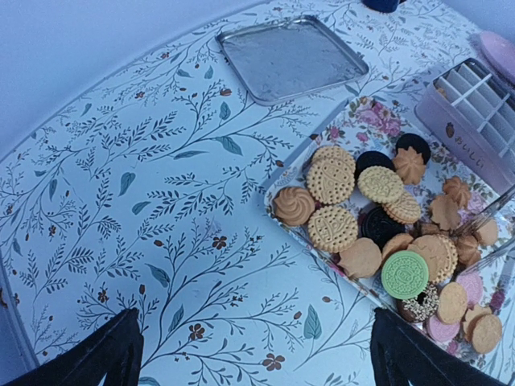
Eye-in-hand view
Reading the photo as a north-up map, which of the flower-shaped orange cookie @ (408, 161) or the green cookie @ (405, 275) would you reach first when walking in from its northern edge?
the flower-shaped orange cookie

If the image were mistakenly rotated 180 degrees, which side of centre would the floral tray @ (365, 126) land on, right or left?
left

